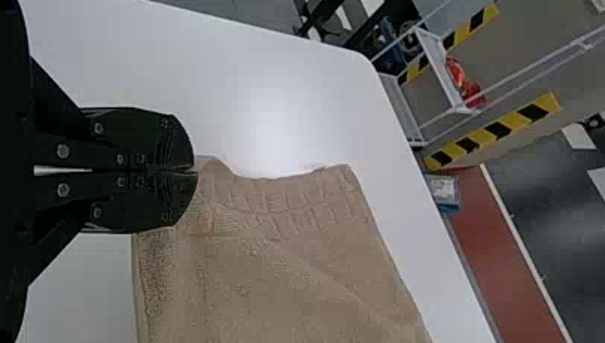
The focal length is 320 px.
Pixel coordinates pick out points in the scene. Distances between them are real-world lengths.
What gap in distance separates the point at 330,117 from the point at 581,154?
6731 mm

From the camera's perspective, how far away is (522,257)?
249.8 centimetres

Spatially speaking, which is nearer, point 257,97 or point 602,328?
point 257,97

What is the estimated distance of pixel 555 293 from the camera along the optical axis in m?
2.565

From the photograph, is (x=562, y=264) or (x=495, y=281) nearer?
(x=495, y=281)

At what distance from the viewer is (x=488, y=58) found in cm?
183.7

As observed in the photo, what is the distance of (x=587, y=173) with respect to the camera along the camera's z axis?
4.958m

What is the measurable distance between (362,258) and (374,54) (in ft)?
7.694

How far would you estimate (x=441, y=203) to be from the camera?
194.4cm

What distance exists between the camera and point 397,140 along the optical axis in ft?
1.796

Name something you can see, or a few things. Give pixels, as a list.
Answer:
- towel [286, 267]

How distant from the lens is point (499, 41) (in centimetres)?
178.8

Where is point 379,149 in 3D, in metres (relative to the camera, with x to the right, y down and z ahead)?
(0.121, -0.034, 0.509)

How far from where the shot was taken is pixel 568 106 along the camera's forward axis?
166.7cm

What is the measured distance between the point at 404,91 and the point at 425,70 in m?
0.197

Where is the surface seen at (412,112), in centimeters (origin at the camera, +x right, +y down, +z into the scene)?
(75.9, -40.8, 222.7)

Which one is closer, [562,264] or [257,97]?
[257,97]

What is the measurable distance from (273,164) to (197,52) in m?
0.159
